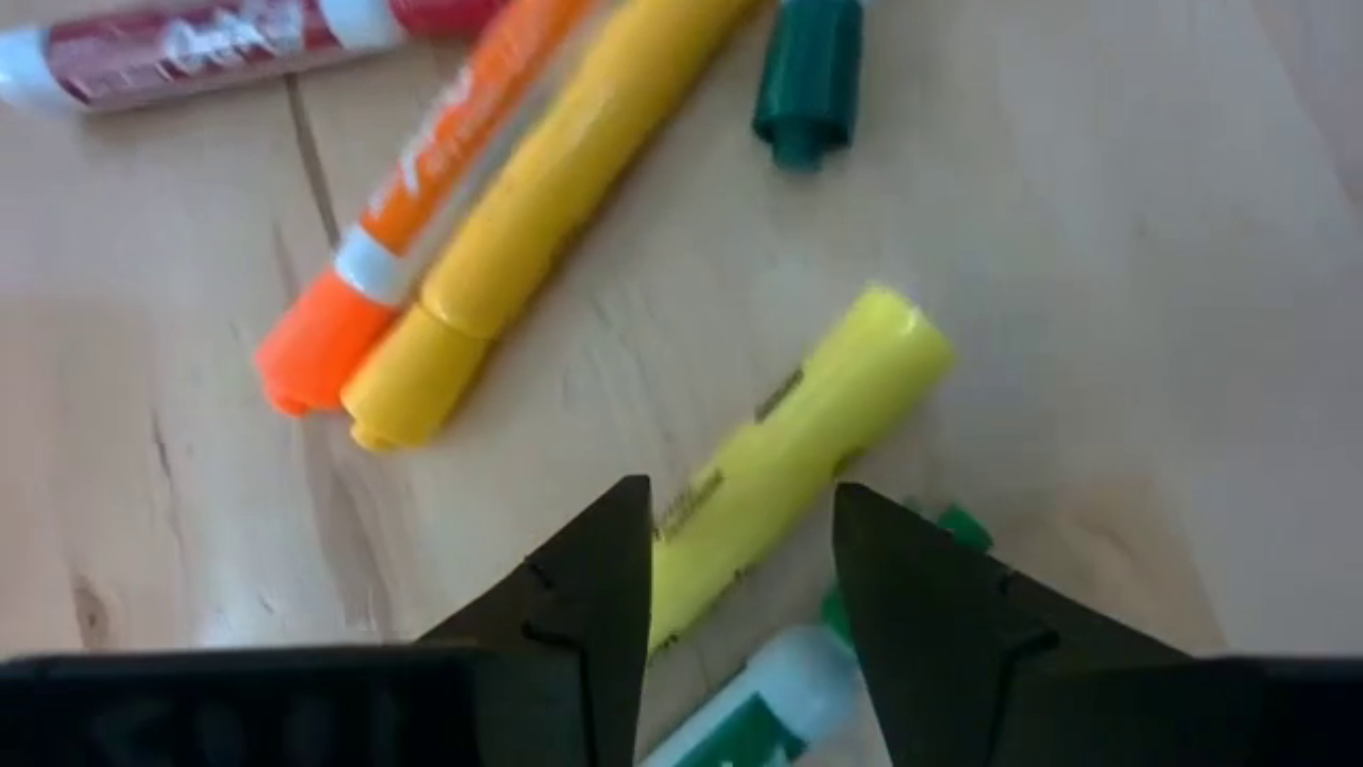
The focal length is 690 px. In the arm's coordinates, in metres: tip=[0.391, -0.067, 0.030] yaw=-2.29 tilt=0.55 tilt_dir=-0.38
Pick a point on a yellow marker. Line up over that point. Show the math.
Yellow marker: pixel (789, 452)
Where the gripper would land: (754, 509)
Error right in the picture ~ 0.006 m
Error up in the picture ~ 0.010 m
Picture right, in the arm's axes = (cos(yaw), sin(yaw)) = (cos(-2.29), sin(-2.29)) = (-0.659, -0.752)
Picture up, in the arm's axes = (-sin(yaw), cos(yaw)) = (0.752, -0.659)
Move = error right * picture right + error up * picture up = 0.006 * (-0.659, -0.752) + 0.010 * (0.752, -0.659) = (0.004, -0.011) m
Target = tip + move = (0.391, -0.067) + (0.004, -0.011) = (0.395, -0.078) m
Length of the move = sqrt(0.004**2 + (-0.011)**2) = 0.012 m
Already lined up (within 0.02 m)? 0.012 < 0.02, so yes
